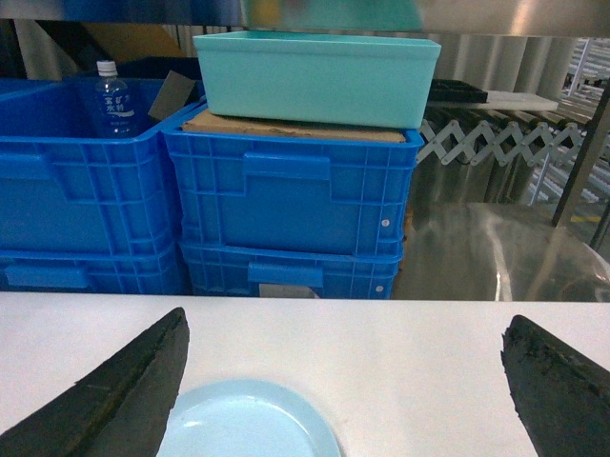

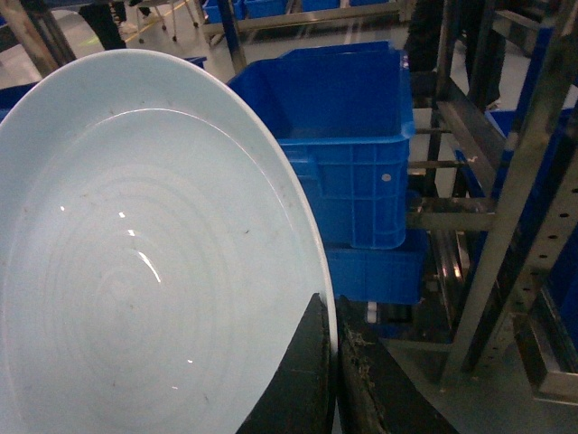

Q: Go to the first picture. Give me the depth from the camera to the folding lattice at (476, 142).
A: 53.7 inches.
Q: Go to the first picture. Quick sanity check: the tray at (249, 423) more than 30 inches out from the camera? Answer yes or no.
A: No.
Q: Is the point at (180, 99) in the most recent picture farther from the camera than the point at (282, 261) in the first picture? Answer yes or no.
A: No.
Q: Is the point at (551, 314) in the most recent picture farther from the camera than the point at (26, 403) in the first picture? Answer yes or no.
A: Yes.
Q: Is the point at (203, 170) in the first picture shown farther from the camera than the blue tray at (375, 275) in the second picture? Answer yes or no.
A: No.
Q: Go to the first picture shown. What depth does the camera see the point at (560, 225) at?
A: 48.8 inches.
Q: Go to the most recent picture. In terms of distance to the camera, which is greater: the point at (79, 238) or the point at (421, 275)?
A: The point at (421, 275).
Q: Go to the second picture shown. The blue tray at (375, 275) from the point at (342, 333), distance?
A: 33.4 inches.
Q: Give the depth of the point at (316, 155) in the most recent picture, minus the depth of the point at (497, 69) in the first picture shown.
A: -54.7 inches.
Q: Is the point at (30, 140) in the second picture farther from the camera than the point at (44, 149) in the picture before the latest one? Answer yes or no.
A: No.
